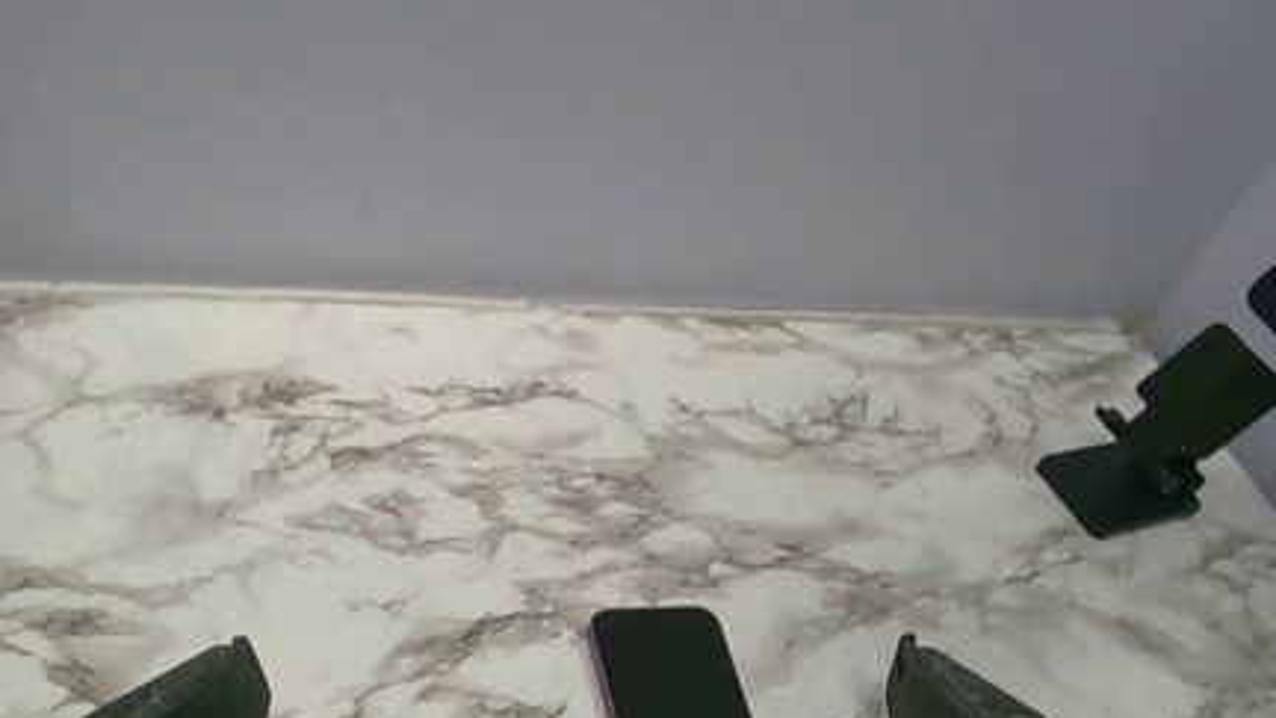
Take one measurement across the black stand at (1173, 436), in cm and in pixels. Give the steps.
Real size ≈ 14.6 cm
Opposite edges: (1079, 521), (1259, 360)
Apparent size = √((1259 − 1079)² + (521 − 360)²) = 241 px
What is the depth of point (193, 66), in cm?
56.7
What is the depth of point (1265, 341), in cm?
89.1
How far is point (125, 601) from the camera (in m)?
0.513
